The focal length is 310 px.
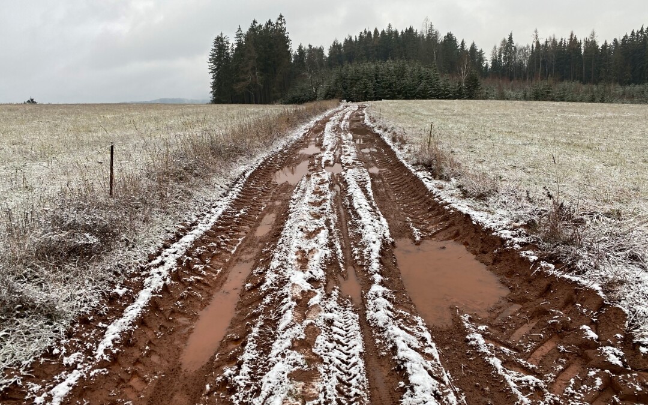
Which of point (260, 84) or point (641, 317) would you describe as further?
point (260, 84)

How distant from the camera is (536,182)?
8219 mm

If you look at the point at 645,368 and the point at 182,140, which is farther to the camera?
the point at 182,140

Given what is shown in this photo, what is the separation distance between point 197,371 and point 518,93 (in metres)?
65.7

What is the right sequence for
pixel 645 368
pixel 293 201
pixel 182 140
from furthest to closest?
pixel 182 140
pixel 293 201
pixel 645 368

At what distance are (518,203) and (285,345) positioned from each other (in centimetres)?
559

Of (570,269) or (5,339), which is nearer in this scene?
(5,339)

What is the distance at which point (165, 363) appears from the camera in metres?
3.49

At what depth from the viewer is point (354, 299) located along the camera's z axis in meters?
4.34

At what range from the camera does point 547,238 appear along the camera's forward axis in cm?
513

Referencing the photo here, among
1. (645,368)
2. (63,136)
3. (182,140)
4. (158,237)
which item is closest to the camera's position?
(645,368)

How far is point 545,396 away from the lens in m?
2.95

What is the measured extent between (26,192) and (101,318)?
5.36 metres

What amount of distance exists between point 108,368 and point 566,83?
255 feet

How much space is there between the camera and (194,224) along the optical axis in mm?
6574

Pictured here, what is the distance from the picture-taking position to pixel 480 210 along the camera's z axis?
6.73 meters

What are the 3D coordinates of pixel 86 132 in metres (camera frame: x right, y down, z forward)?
(-12.65, -3.70, 16.67)

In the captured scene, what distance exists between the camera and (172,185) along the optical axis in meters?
7.61

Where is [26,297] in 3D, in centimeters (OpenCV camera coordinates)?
(-345, 110, 363)

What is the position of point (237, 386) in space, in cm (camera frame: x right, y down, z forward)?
(-86, 184, 313)

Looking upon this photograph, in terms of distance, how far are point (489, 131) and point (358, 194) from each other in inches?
491

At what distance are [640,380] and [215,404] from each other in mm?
4006

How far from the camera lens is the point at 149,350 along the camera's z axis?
143 inches
